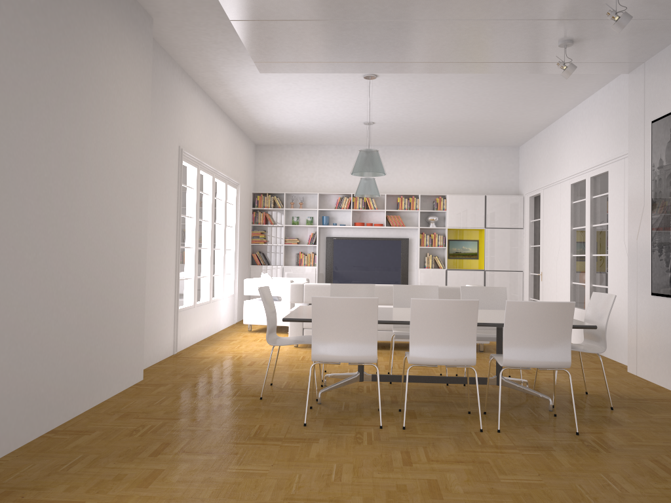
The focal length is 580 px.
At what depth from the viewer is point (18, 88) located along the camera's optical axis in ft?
11.5

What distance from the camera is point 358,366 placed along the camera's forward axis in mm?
5075

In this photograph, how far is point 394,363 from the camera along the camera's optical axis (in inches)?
263

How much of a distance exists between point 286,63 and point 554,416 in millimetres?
4406

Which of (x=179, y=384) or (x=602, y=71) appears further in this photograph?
(x=602, y=71)

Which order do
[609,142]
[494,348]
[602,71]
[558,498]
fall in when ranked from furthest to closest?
1. [494,348]
2. [609,142]
3. [602,71]
4. [558,498]

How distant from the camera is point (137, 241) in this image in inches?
211

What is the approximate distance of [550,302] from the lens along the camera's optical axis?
3990mm

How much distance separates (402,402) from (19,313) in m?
2.96

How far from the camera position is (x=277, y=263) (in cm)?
1182

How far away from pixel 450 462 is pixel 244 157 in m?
8.29

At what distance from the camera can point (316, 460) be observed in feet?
11.3

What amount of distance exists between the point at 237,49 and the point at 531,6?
10.4ft

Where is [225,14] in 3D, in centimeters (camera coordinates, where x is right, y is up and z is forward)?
(-104, 215, 553)

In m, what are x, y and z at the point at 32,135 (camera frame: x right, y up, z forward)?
(-1.91, 0.65, 3.65)

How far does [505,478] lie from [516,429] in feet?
3.29

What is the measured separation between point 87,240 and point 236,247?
5907 mm

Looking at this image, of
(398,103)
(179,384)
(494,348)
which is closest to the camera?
(179,384)

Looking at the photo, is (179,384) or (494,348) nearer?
(179,384)

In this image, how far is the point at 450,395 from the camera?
16.8ft

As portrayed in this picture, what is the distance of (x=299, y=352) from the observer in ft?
23.9

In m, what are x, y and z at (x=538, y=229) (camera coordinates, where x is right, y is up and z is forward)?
(3.88, 0.19, 11.07)

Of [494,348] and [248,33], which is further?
[494,348]
